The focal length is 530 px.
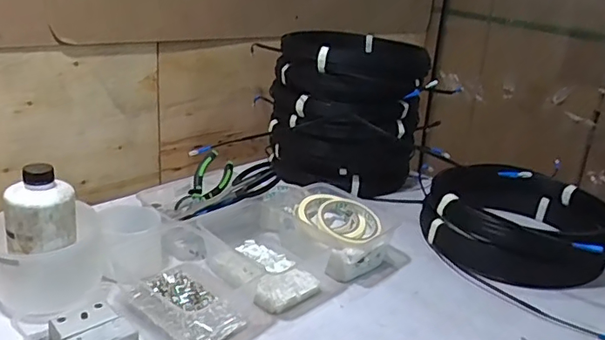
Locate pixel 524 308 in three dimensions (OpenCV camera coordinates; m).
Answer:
(0.280, 0.174, 0.666)

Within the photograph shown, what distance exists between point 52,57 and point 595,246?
849 mm

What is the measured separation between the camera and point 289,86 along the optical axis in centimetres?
93.0

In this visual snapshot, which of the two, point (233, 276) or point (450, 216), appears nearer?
point (233, 276)

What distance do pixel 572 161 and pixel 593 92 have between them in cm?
19.8

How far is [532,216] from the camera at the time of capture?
0.931 meters

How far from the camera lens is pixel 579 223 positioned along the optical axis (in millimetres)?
864

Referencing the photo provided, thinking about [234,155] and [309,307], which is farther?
[234,155]

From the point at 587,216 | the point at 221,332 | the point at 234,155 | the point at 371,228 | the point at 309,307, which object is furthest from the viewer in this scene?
the point at 234,155

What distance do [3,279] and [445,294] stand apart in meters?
0.536

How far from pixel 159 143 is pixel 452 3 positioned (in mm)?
1006

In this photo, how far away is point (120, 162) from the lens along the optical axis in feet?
3.382

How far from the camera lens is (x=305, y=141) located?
37.12 inches

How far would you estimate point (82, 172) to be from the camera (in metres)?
0.971

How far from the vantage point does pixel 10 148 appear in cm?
85.6

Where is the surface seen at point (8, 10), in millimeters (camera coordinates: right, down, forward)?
(-444, -241, 795)

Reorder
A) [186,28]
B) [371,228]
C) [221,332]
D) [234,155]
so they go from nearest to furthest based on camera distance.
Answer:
1. [221,332]
2. [371,228]
3. [186,28]
4. [234,155]

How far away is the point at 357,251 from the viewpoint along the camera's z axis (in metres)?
0.704

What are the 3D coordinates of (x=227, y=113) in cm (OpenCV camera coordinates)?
(-16.7, -12.6, 118.4)

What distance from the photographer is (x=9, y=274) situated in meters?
0.572

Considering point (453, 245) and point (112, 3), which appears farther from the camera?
point (112, 3)

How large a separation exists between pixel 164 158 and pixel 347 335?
0.634 m

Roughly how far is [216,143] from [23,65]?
44.2 cm
